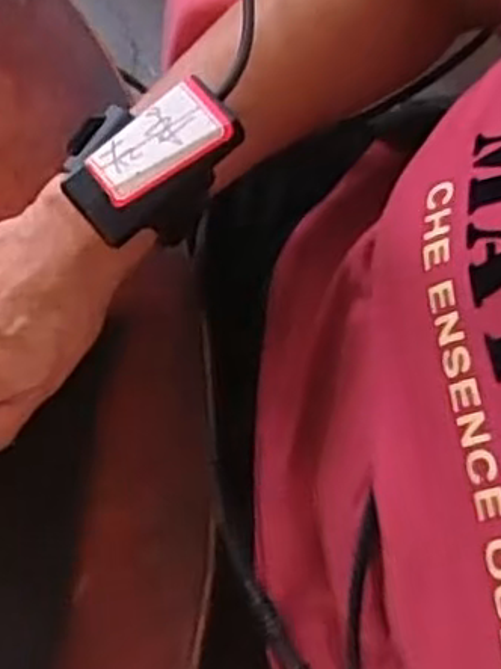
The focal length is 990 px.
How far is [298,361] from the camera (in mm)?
441

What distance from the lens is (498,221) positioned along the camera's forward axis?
0.296 metres

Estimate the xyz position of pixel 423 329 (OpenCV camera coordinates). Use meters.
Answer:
(0.055, -0.002, 0.318)

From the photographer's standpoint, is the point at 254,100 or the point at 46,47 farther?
the point at 46,47

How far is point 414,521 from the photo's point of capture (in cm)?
33.1

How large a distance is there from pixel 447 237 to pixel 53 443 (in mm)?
229

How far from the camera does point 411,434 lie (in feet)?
1.084

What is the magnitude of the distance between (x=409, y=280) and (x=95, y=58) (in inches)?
9.72

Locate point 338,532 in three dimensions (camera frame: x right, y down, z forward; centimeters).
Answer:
(3.5, 7.7, 40.8)

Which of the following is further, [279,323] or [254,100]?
[279,323]

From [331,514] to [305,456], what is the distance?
28mm

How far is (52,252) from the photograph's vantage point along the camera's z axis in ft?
1.364

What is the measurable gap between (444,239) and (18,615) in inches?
10.11

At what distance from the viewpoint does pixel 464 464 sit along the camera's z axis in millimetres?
303

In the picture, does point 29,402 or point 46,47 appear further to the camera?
point 46,47

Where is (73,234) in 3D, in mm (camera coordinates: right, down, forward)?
(-74, -42, 415)

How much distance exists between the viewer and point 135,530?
18.22 inches

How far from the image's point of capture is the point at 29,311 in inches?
16.34

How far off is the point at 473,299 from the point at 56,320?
190 mm

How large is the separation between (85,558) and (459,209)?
0.245 m

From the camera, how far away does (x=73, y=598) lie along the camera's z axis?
452 mm
